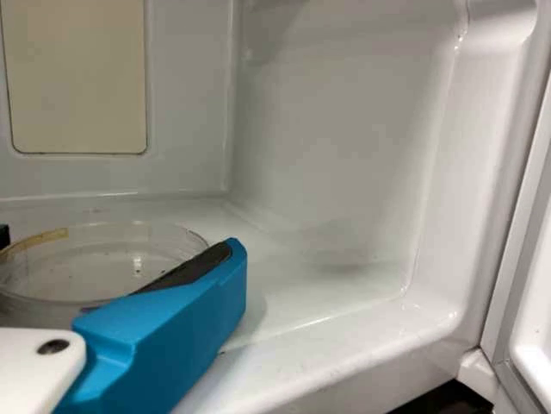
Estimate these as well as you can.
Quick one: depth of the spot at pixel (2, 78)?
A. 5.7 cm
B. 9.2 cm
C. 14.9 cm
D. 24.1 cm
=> D. 24.1 cm
